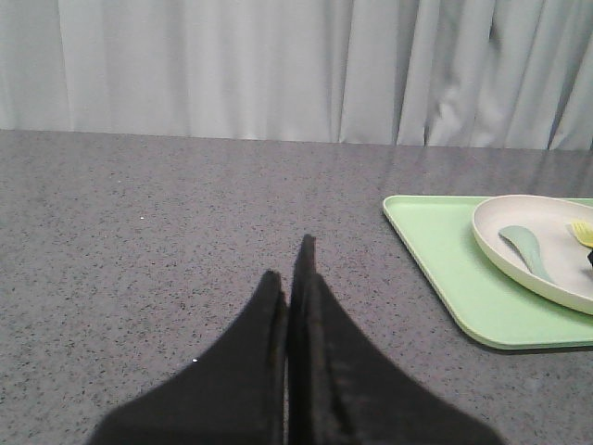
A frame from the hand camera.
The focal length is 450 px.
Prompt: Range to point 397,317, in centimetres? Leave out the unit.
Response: 40.3

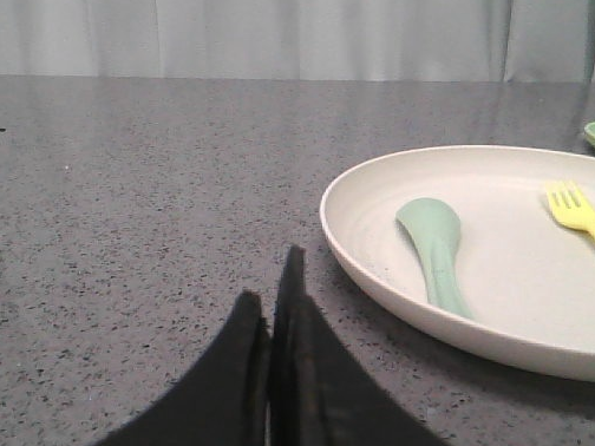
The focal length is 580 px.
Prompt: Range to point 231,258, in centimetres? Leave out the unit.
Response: 32.2

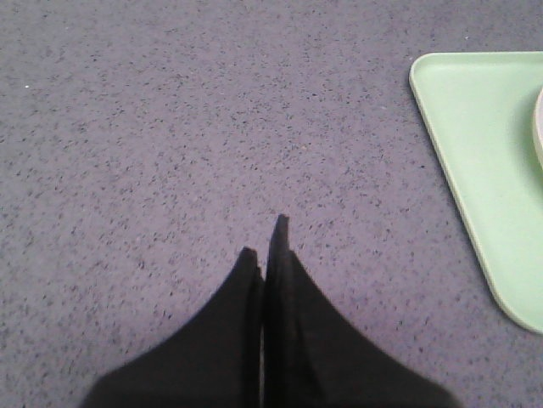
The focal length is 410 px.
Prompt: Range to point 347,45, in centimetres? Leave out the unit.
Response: 43.1

